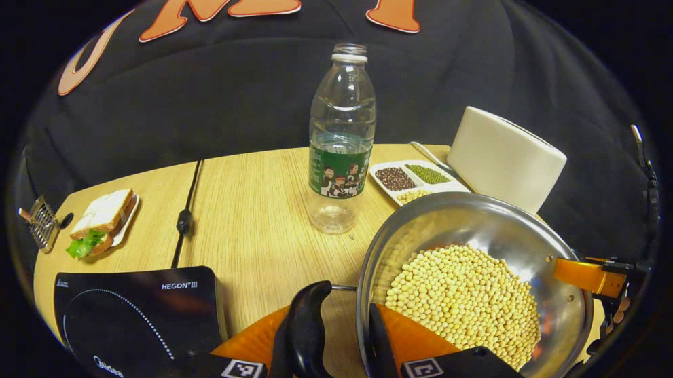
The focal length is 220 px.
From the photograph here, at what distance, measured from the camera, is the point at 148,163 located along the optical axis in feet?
1.123

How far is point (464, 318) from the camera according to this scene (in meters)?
0.137

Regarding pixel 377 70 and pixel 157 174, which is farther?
pixel 377 70

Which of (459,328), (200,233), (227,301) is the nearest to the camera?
(459,328)

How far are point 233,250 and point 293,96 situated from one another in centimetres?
33.6

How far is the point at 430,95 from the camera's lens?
46.5 centimetres

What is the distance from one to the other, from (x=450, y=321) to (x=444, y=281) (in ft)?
0.155

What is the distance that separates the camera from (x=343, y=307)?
17.1 centimetres

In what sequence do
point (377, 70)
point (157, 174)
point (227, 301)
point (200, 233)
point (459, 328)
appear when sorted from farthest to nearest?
point (377, 70) → point (157, 174) → point (200, 233) → point (227, 301) → point (459, 328)

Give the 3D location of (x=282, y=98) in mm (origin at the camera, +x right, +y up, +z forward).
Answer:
(-103, 204, 382)

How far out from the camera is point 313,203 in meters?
0.234

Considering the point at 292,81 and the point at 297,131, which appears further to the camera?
the point at 297,131

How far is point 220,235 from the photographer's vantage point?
22.2cm

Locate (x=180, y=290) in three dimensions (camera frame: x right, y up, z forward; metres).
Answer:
(-0.123, -0.087, 0.120)

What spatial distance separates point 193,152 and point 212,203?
19.7cm

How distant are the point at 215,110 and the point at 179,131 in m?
0.090

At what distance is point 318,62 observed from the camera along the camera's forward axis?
1.169ft

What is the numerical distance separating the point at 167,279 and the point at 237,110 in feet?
1.165

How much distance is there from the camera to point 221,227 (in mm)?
234

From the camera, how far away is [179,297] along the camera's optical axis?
0.375 feet

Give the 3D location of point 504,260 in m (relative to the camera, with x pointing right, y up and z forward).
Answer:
(0.205, -0.090, 0.190)

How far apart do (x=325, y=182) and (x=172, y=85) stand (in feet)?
1.220

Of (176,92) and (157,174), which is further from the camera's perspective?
(157,174)
